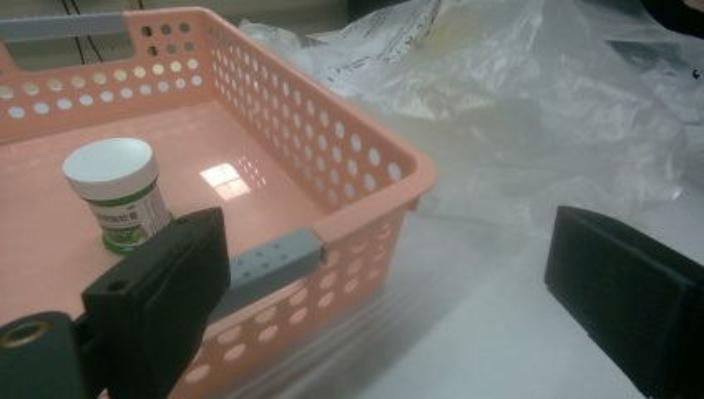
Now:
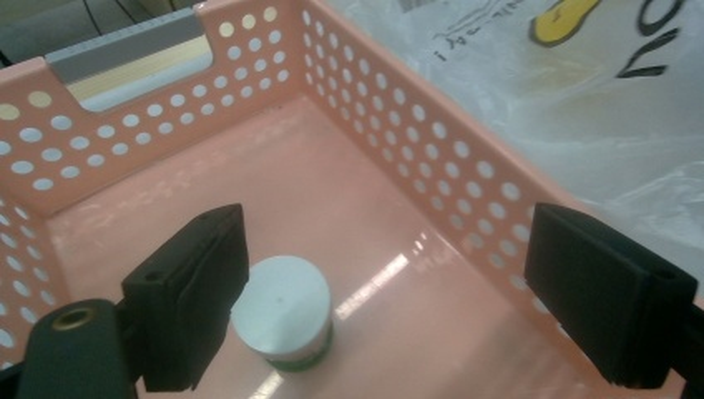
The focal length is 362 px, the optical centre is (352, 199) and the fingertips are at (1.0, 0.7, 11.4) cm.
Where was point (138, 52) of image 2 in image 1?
[67, 32]
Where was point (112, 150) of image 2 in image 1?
[33, 107]
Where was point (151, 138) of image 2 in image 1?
[72, 106]
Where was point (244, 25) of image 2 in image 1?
[163, 32]
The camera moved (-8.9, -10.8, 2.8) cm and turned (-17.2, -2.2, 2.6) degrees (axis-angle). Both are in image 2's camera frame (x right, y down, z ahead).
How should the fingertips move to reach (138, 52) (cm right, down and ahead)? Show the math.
In image 1: (67, 32)
Lens distortion: small
Corrected for the turn = (67, 32) rotated by (17.2, 2.2, -2.6) degrees = (22, -100)
Parallax in y = -100 - 52 = -152 px
Pixels from centre = -100 - 199 = -299 px
Depth = (focal length * move down - pixels from centre * move ahead) / parallax = (362 * (-10.8) - (-299) * 2.8) / (-152) = (-3909.6 - (-837.2)) / (-152) = -3072.4 / (-152) = 20.2 cm
Right of the camera ≈ -12.1 cm
Down from the camera ≈ -8.3 cm
From the fingertips = (right, down, depth) - fingertips = (-12.1, -8.3, 20.2) - (1.0, 0.7, 11.4) = (-13.1, -9.0, 8.8) cm
Would the fingertips close on that exact spot? no
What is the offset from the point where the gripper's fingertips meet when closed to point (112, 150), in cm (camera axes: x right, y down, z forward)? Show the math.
In image 1: (33, 107)
Lens distortion: small
Corrected for the turn = (33, 107) rotated by (17.2, 2.2, -2.6) degrees = (13, 0)
Parallax in y = 0 - 150 = -150 px
Pixels from centre = 0 - 199 = -199 px
Depth = (focal length * move down - pixels from centre * move ahead) / parallax = (362 * (-10.8) - (-199) * 2.8) / (-150) = (-3909.6 - (-557.2)) / (-150) = -3352.4 / (-150) = 22.3 cm
Right of the camera ≈ -15.0 cm
Down from the camera ≈ -3.1 cm
From the fingertips = (right, down, depth) - fingertips = (-15.0, -3.1, 22.3) - (1.0, 0.7, 11.4) = (-16.0, -3.8, 10.9) cm
Would the fingertips close on that exact spot? no
